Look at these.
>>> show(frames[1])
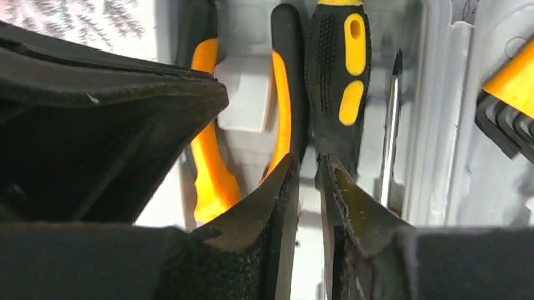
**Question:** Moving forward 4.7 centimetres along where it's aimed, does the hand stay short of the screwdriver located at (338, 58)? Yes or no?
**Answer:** No.

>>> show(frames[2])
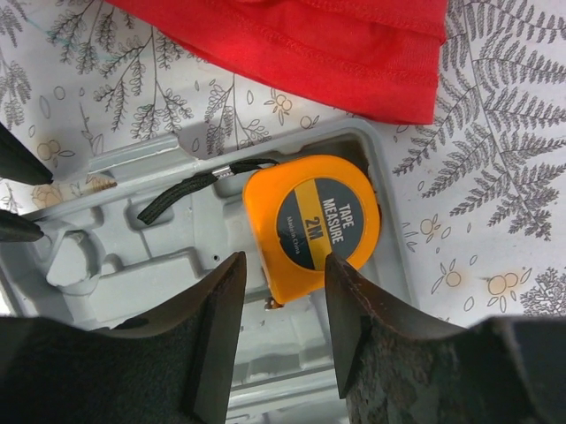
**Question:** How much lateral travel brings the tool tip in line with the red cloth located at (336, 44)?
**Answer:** Right 2.3 centimetres.

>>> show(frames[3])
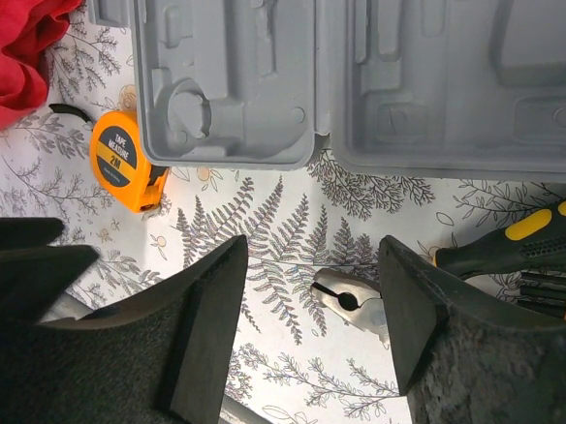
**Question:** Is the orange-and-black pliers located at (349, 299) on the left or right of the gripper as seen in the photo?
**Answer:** Right.

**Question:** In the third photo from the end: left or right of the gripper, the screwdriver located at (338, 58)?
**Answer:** Right.

